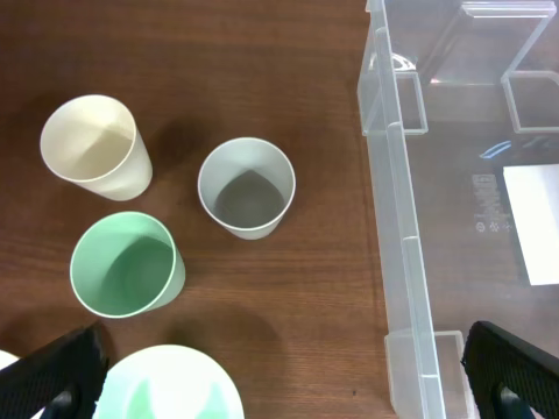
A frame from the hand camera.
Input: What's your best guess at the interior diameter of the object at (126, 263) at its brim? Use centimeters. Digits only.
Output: 7.2
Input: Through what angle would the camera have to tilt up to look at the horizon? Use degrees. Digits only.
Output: 72
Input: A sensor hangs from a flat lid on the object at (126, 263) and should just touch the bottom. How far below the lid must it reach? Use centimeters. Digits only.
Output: 8.1
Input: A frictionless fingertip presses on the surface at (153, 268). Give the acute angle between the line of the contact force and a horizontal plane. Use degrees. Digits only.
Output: 81
